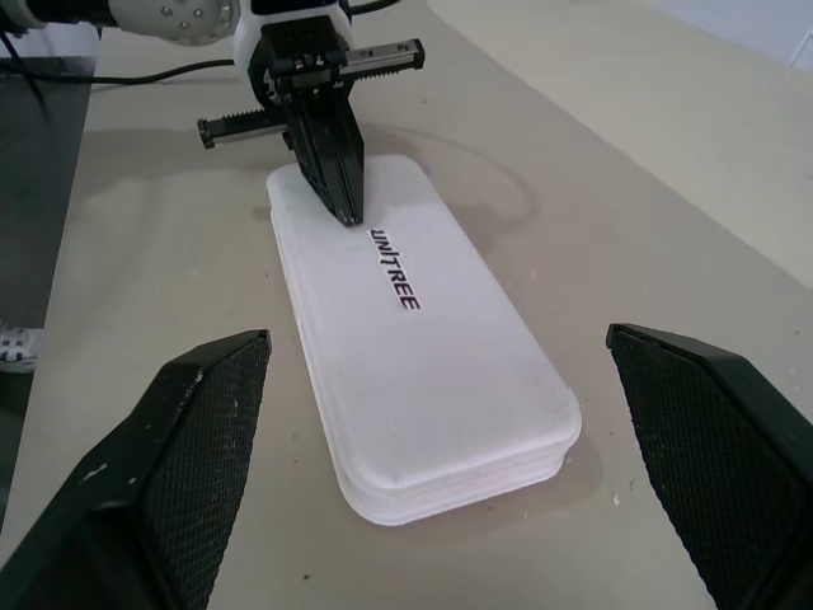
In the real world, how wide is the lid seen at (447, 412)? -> 3.5 inches
